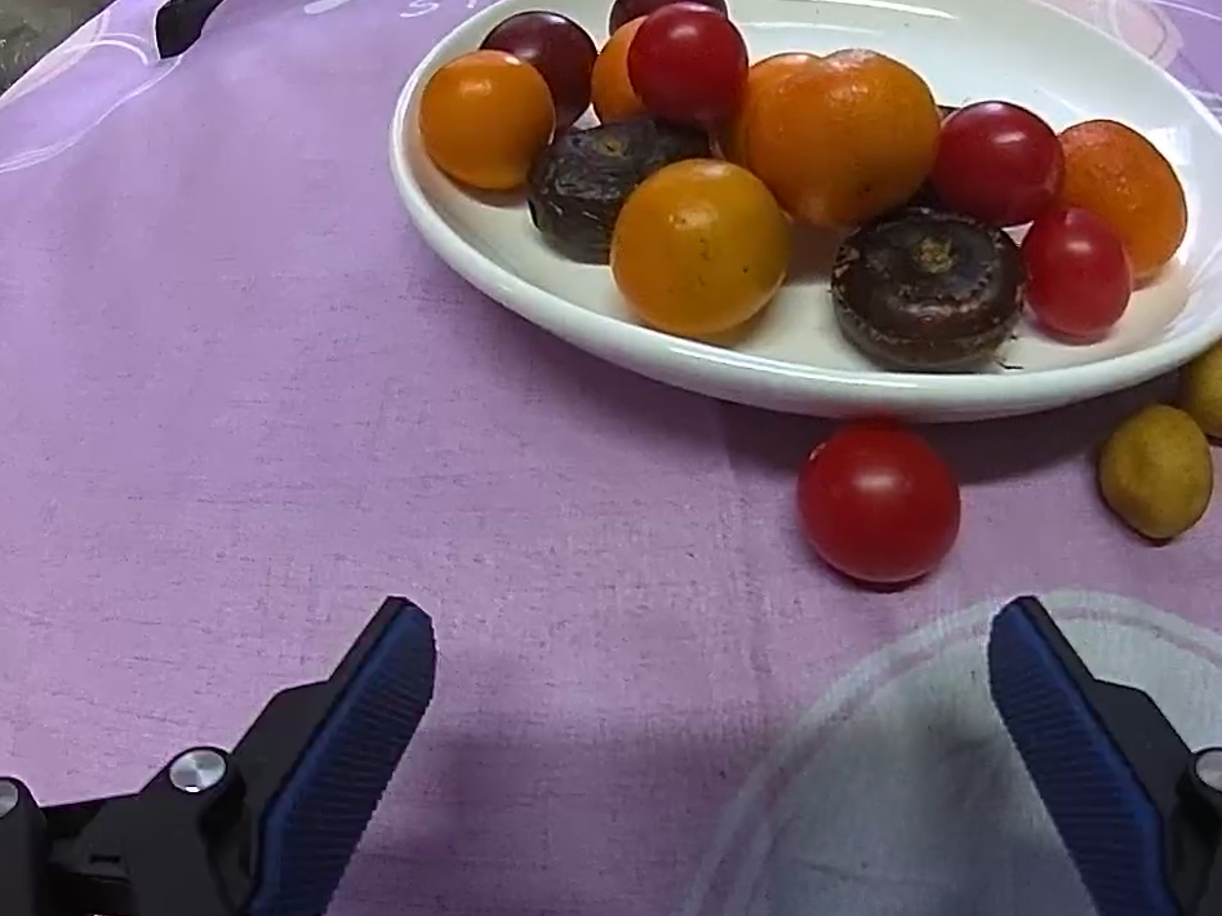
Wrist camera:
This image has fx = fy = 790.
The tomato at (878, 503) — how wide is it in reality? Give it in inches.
1.2 inches
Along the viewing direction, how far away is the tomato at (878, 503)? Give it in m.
0.132 metres
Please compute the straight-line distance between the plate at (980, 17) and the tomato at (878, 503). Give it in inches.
9.4 inches
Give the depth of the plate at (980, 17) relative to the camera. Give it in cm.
27.7 centimetres
